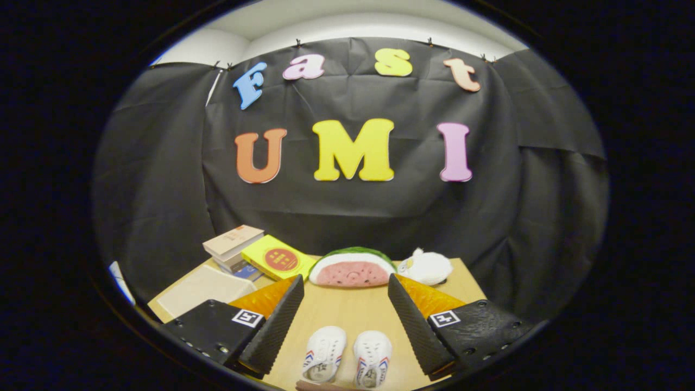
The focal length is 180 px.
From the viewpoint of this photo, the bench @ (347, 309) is 42 centimetres away.
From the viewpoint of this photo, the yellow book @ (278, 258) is 57 centimetres away.
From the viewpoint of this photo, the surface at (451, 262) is 63 centimetres away.
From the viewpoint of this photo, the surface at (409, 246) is 76 centimetres away.
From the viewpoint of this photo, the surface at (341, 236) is 79 centimetres away.
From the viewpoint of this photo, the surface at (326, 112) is 68 centimetres away.
